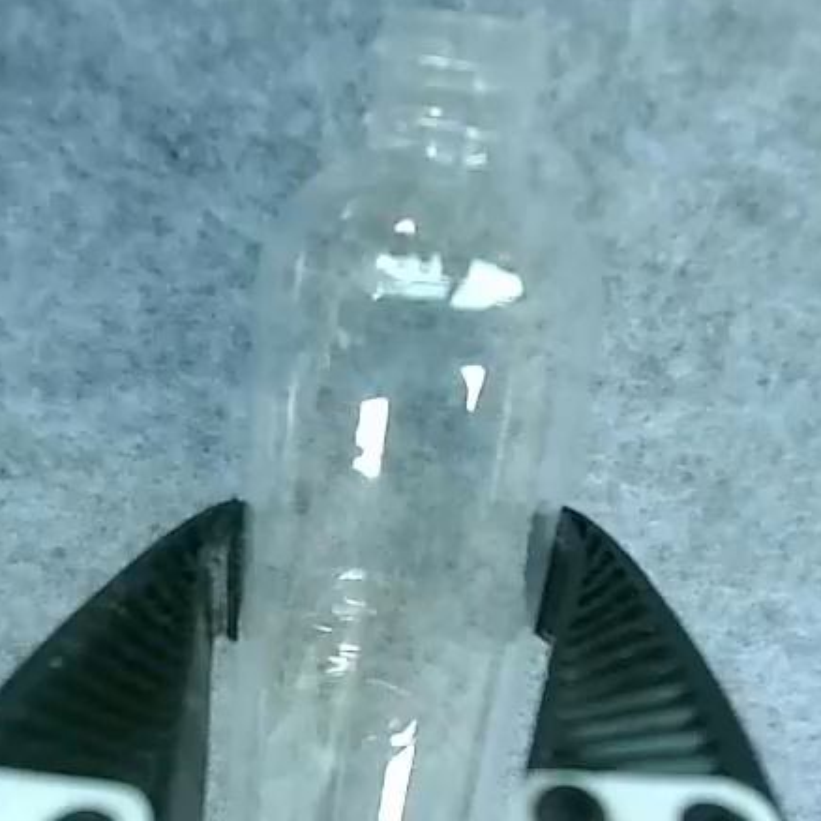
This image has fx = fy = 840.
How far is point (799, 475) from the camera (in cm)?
13.4
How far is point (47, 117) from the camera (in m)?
0.113
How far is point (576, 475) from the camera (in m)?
0.131
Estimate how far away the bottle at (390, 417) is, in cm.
12.6
